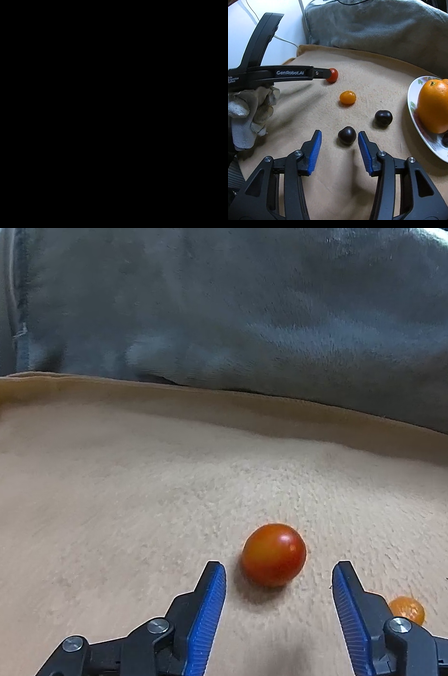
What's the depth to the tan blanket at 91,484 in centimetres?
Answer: That's 17.5cm.
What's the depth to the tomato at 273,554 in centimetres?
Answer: That's 12.9cm.
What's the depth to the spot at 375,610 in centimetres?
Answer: That's 7.2cm.
